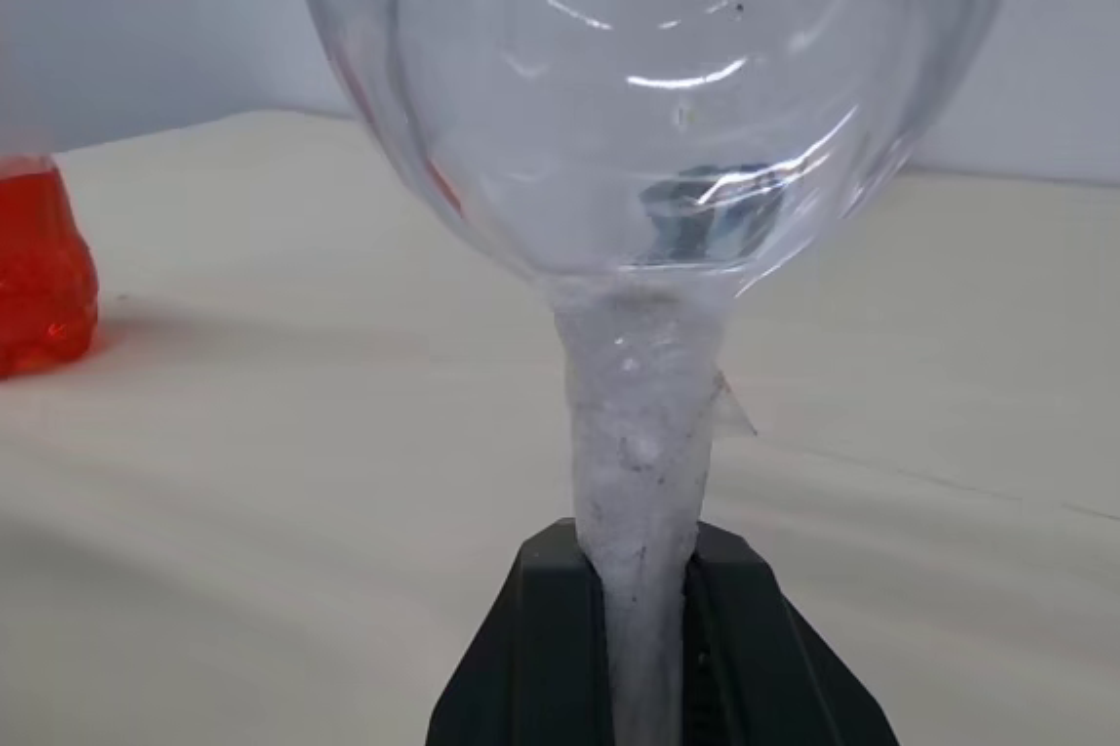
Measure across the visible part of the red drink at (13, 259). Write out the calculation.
True span ≈ 8.5 cm
Edge pixels: (13, 157), (13, 375)
Apparent span = 375 − 157 = 218 px
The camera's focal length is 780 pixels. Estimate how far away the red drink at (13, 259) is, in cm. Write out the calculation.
Depth = focal length × true span / apparent span = 780 × 8.5 / 218 = 30.4 cm
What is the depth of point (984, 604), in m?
0.192
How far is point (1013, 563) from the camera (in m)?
0.205
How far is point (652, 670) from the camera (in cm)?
7.7
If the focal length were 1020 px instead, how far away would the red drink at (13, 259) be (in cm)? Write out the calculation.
Depth = focal length × true span / apparent span = 1020 × 8.5 / 218 = 39.8 cm
